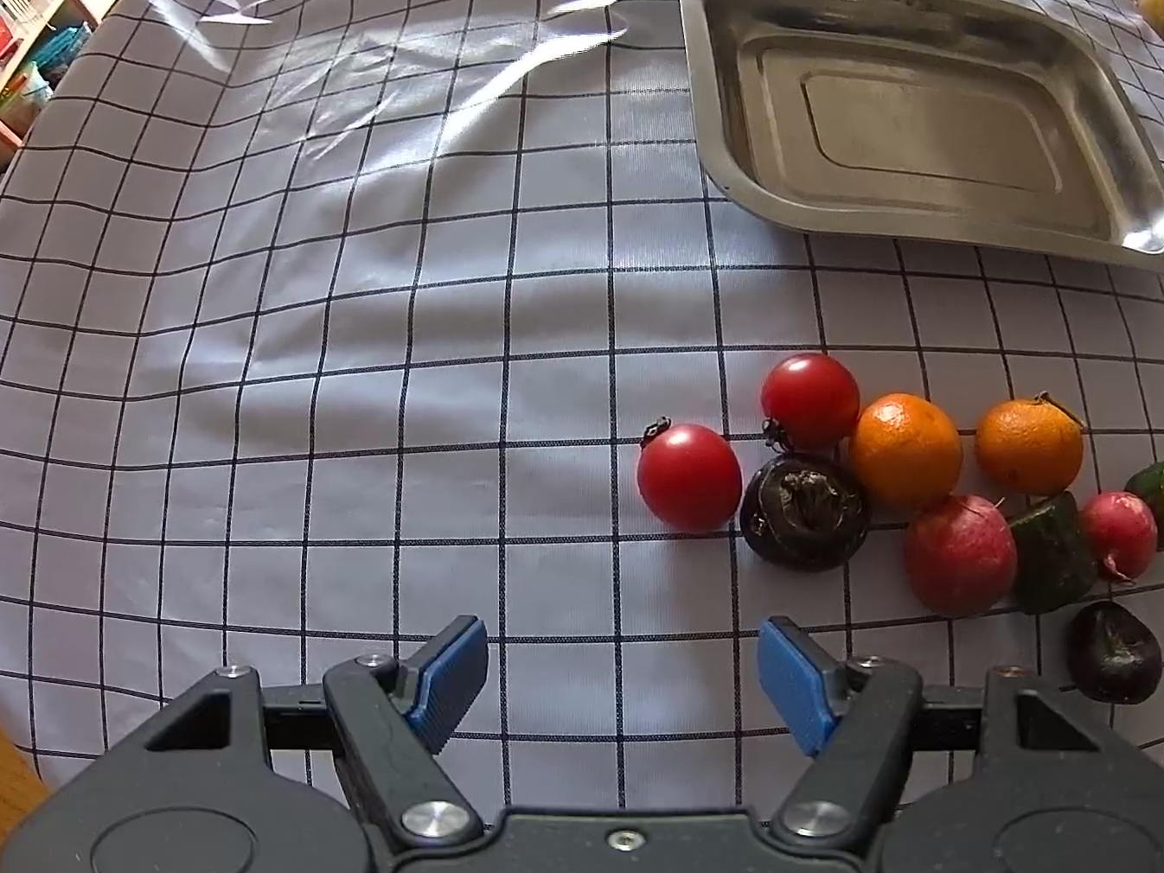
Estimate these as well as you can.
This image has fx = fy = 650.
**Question:** Is the metal tray located at (x=855, y=104) closer to the image's right edge than to its left edge?
**Answer:** yes

**Question:** Measuring x from the photo's centre, increasing to the right, is the dark fruit located at (x=802, y=518)'s horizontal error positive or negative?
**Answer:** positive

